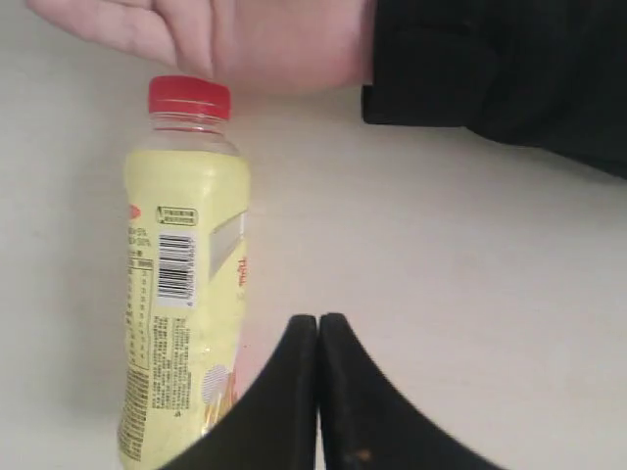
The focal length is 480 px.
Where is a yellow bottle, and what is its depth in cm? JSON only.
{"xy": [188, 178], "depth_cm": 22.6}
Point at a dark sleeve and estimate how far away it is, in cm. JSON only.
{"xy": [525, 72], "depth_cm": 17.2}
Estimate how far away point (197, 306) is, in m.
0.23
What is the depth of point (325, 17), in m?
0.17
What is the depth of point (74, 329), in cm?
30.0
